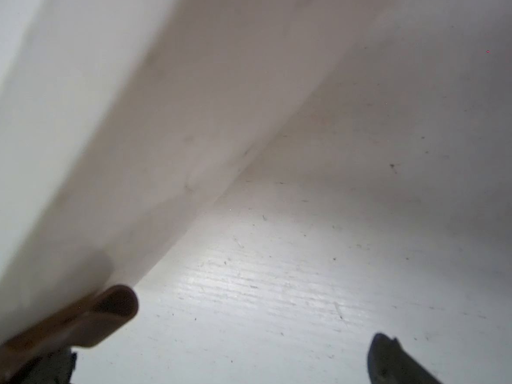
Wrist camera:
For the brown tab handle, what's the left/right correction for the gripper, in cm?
4.4 to the left
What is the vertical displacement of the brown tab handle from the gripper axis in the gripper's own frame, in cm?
1.6 up
